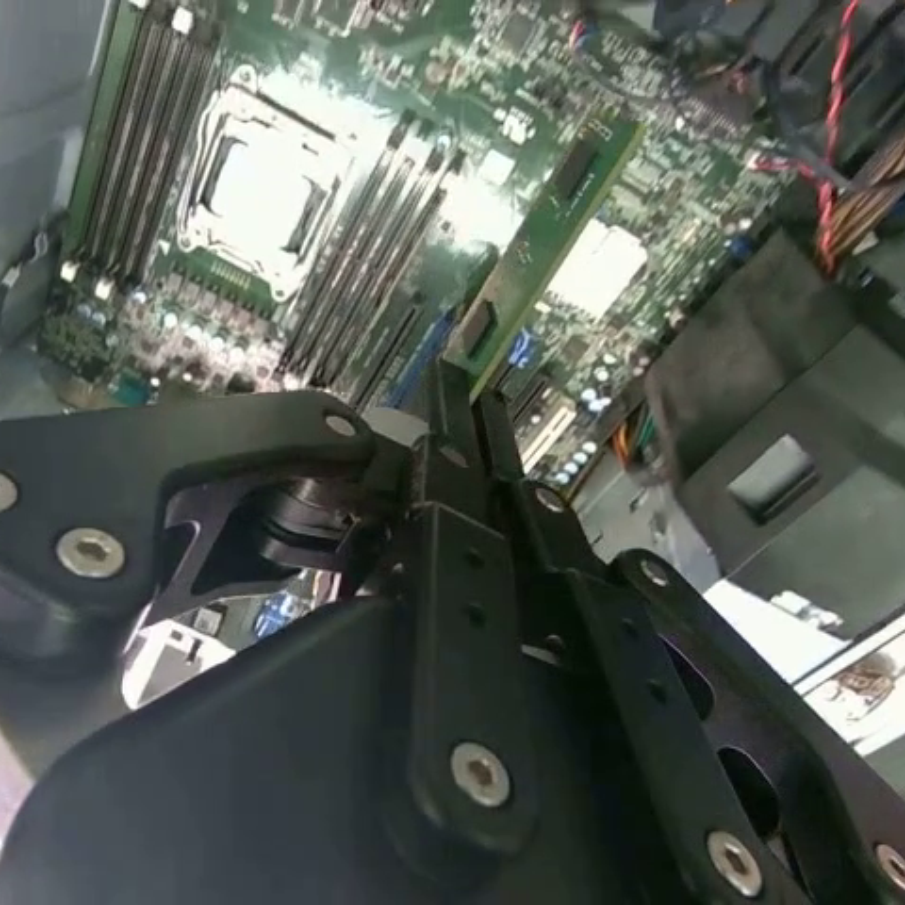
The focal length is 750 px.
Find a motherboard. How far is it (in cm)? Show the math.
Location: (336, 193)
Endpoints: (82, 162), (716, 269)
Apparent size = sqrt((716 - 82)**2 + (269 - 162)**2) = 643 px
Physical size ~ 32.6 cm
Depth = focal length * physical size / apparent size = 750 * 32.6 / 643 = 38.0 cm
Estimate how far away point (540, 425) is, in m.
0.430
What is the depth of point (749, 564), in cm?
28.8
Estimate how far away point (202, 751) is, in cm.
6.1
